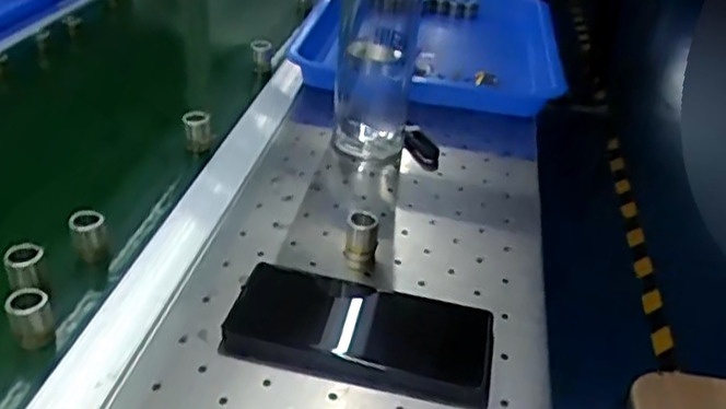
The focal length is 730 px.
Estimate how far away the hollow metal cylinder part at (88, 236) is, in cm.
51.0
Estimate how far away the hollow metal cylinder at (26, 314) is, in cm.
43.7
